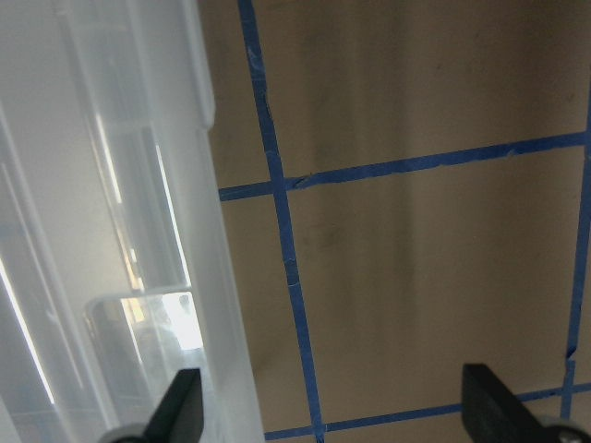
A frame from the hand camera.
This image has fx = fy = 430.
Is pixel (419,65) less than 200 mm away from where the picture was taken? nope
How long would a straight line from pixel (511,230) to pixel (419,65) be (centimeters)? It comes to 15.1 cm.
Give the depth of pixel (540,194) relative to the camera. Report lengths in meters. Pixel (540,194) sits about 0.334 m away.
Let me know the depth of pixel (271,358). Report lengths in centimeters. Estimated at 37.5 cm.
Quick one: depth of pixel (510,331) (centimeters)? Pixel (510,331) sits about 37.8 cm away.
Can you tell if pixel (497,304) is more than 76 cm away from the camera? nope
